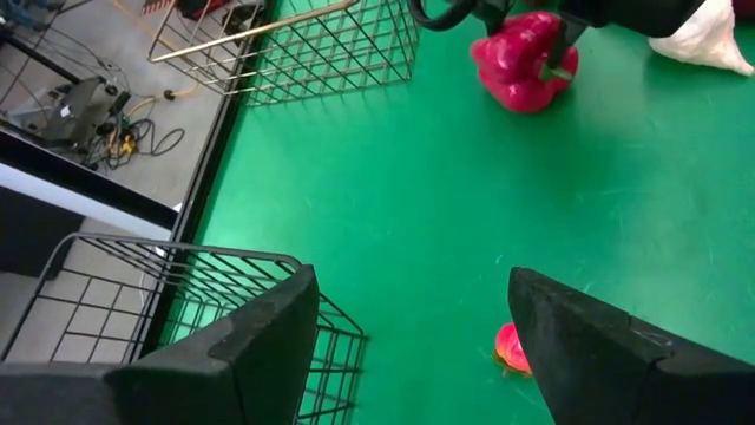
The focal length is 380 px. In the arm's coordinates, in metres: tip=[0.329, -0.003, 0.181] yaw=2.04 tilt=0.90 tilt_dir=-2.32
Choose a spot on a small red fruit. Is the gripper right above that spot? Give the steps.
Small red fruit: pixel (510, 347)
Where the gripper would land: (500, 354)
Offset right in the picture ~ 0.007 m
Offset up in the picture ~ 0.003 m
Picture right, in the arm's axes = (cos(yaw), sin(yaw)) = (cos(2.04), sin(2.04)) = (-0.452, 0.892)
Picture up, in the arm's axes = (-sin(yaw), cos(yaw)) = (-0.892, -0.452)
Move = offset right * picture right + offset up * picture up = 0.007 * (-0.452, 0.892) + 0.003 * (-0.892, -0.452) = (-0.006, 0.005) m
Goal = tip + move = (0.329, -0.003) + (-0.006, 0.005) = (0.323, 0.002) m
Distance to move = sqrt((-0.006)**2 + 0.005**2) = 0.008 m
Lined up (within 0.02 m)? 0.008 < 0.02, so yes
